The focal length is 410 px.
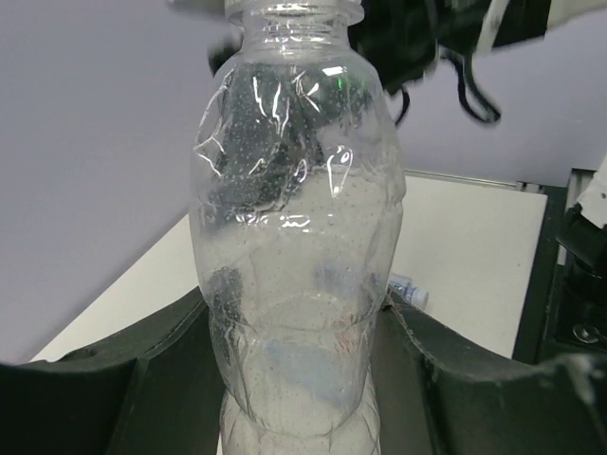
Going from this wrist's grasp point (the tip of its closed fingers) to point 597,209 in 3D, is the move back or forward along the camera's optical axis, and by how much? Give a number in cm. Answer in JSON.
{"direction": "forward", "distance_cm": 31.4}

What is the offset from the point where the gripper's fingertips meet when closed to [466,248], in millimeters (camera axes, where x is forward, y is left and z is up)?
(538, -277, -18)

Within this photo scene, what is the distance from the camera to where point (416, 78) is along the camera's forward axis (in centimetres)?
28.9

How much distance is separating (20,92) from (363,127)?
0.71m

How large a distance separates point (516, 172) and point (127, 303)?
2.637 feet

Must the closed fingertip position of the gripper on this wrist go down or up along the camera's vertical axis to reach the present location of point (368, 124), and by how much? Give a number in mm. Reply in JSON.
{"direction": "up", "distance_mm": 40}

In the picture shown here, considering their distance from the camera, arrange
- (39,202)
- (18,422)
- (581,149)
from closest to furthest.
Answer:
1. (18,422)
2. (39,202)
3. (581,149)

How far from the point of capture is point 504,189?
2.668 feet

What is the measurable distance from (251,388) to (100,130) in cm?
76.0

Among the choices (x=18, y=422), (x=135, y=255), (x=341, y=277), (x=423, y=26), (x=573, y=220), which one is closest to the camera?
(x=18, y=422)

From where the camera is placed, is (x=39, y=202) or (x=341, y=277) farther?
(x=39, y=202)

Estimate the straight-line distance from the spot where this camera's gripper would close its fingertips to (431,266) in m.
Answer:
0.57

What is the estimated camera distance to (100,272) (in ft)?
2.58

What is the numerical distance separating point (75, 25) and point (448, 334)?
30.66 inches

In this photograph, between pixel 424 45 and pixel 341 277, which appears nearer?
pixel 341 277

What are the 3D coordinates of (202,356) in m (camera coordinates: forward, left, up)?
(0.097, 0.024, -0.030)

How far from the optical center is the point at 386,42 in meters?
0.26

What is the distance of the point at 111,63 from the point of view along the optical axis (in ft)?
2.39

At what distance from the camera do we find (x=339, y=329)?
8.7 centimetres

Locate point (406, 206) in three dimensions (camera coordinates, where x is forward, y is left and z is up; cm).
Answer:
(80.6, -20.4, 4.2)

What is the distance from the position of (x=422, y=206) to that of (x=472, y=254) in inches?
6.13

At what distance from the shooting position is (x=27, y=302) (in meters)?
0.68

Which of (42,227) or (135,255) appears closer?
(42,227)

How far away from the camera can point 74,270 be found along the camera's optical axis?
74.1 cm

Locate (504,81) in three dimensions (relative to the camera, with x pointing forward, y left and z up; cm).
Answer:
(73.2, -36.5, 26.6)

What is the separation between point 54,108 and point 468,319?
2.349ft

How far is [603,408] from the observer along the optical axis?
3.1 cm
